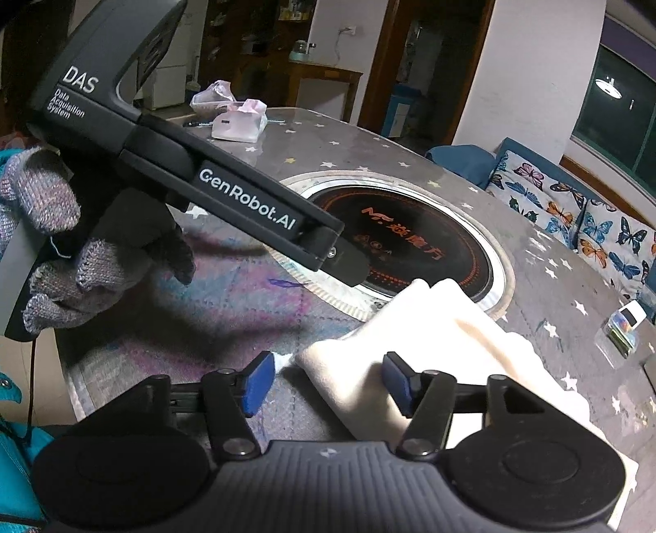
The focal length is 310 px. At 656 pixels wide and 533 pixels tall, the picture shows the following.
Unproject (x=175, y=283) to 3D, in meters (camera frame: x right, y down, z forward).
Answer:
(-0.119, -0.001, 0.217)

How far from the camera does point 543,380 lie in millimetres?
183

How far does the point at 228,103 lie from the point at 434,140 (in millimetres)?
3522

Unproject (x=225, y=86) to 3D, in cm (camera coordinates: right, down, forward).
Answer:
(-21.9, -42.3, 52.5)

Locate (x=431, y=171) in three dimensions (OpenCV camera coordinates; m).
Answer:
(0.205, -0.222, 0.551)

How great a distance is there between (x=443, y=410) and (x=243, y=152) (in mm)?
472

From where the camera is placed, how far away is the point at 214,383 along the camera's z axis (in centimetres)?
8.6

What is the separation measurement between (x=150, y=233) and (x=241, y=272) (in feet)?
0.369

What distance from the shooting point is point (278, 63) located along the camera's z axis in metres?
1.861

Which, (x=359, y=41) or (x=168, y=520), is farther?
(x=359, y=41)

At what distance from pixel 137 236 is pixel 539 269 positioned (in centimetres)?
45.7

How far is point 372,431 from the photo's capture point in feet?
0.468

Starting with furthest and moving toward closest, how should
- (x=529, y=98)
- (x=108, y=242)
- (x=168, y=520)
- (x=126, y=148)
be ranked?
(x=529, y=98) > (x=108, y=242) > (x=126, y=148) > (x=168, y=520)

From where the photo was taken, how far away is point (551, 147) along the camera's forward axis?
58.07 inches

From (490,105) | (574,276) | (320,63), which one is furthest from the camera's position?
(320,63)

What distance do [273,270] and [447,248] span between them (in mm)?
214

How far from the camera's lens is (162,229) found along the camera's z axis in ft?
0.453

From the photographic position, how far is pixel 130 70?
0.262 ft

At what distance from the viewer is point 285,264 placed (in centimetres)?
25.9

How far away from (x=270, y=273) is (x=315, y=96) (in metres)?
2.871

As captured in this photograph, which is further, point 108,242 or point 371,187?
point 371,187

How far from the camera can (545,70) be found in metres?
1.227

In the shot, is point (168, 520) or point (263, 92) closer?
point (168, 520)
